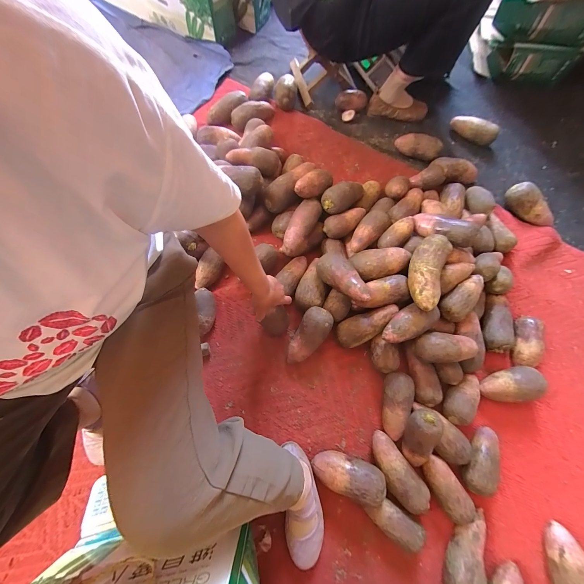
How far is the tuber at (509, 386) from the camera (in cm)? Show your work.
Edges: (479, 385), (548, 385)
Physical size ≈ 17.9 cm
Size in pixels = 548 − 479 = 69 px
Focal length ≈ 260 px
Distance from the camera = focal length × physical size / size in pixels = 260 × 17.9 / 69 = 67.4 cm
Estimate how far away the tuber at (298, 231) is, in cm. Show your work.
Edges: (314, 199), (286, 255)
Physical size ≈ 18.6 cm
Size in pixels = √((314 − 286)² + (255 − 199)²) = 63 px
Distance from the camera = focal length × physical size / size in pixels = 260 × 18.6 / 63 = 76.8 cm
